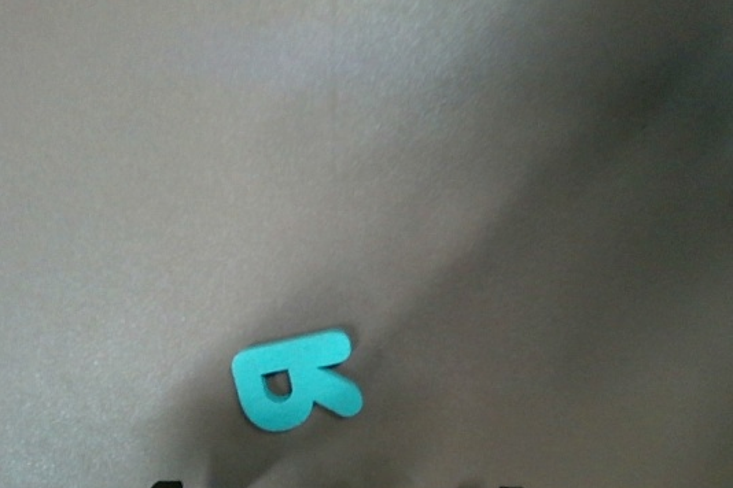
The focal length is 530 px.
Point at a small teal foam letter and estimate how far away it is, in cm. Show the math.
Pixel: (305, 357)
Edges: (238, 395), (337, 373)
Span in the image = sqrt((337 - 238)^2 + (395 - 373)^2) = 101 px
True span: about 2.9 cm
Depth = focal length * true span / span in the image = 530 * 2.9 / 101 = 15.2 cm
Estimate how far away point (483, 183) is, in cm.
15.7
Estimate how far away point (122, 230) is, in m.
0.149
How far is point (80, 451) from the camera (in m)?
0.156
